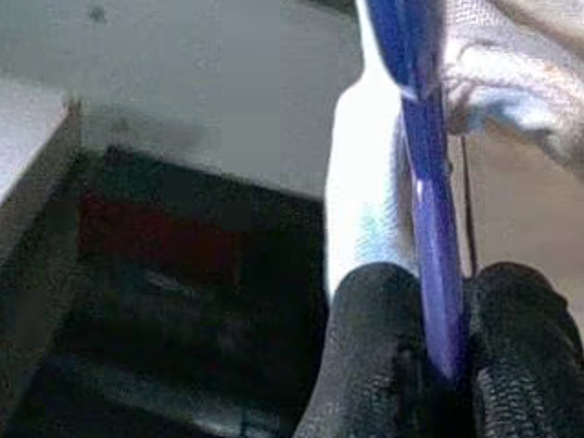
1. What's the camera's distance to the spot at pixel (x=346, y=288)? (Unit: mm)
90 millimeters
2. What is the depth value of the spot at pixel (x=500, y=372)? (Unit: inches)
2.6 inches
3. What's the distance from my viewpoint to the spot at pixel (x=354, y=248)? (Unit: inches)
4.4 inches
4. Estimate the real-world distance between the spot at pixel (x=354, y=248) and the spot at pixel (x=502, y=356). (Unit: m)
0.045 meters
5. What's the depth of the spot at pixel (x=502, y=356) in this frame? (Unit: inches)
2.7 inches
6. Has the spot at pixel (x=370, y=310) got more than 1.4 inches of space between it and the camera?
yes
